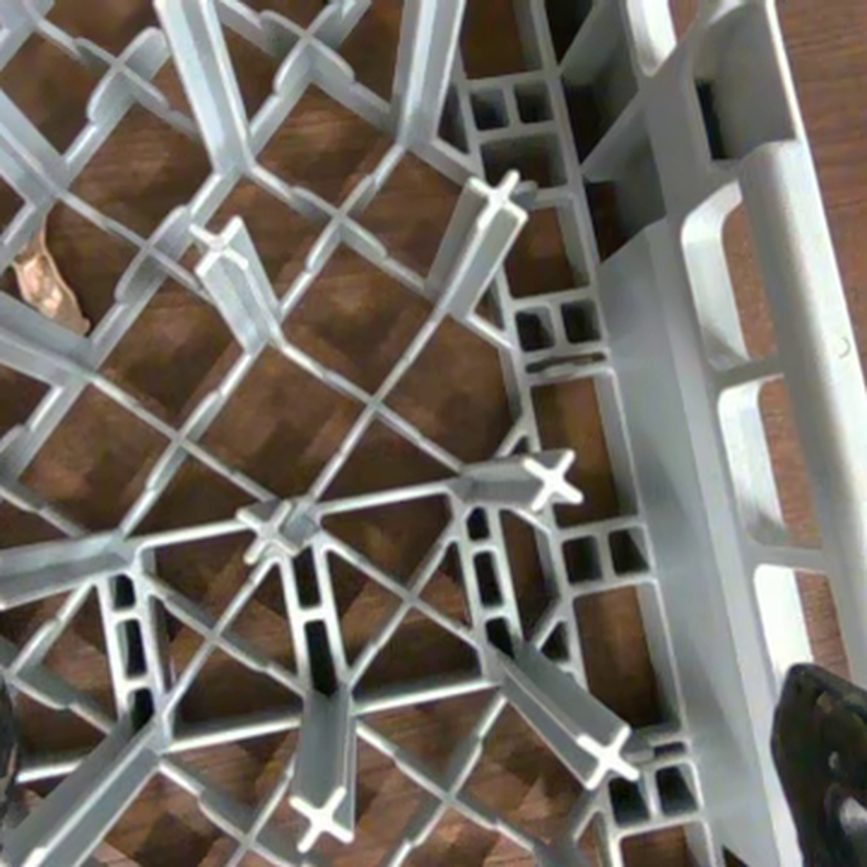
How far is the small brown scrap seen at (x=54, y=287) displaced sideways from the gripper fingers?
left: 10.4 cm
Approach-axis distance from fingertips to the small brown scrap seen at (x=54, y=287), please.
15.9 cm
